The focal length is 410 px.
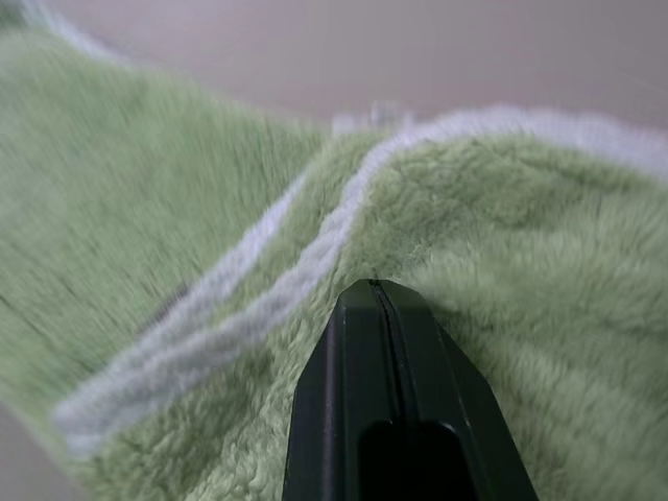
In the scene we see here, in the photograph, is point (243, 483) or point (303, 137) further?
point (303, 137)

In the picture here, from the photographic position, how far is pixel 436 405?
6.0 centimetres

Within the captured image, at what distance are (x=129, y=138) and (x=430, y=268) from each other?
0.10 metres

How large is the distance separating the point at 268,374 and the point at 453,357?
41 millimetres

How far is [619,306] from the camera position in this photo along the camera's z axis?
7.9 cm

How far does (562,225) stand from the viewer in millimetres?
87

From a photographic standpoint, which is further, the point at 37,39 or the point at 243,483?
the point at 37,39

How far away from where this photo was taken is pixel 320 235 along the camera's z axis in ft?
0.32

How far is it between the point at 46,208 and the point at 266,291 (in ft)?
0.24

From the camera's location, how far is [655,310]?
0.08 metres

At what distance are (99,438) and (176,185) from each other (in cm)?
6.5

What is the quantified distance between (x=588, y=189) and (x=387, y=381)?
60 millimetres

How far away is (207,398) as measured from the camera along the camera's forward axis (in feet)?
0.28

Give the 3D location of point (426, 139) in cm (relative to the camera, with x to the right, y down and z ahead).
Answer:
(2.3, -2.6, 9.5)

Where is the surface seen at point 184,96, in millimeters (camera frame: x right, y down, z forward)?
(-43, -46, 123)

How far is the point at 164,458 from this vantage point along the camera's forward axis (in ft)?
0.27

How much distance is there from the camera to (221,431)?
0.09 meters

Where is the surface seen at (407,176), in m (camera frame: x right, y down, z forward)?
(0.018, -0.017, 0.093)

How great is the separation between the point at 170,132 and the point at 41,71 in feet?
0.18

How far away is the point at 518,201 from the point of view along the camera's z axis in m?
0.09
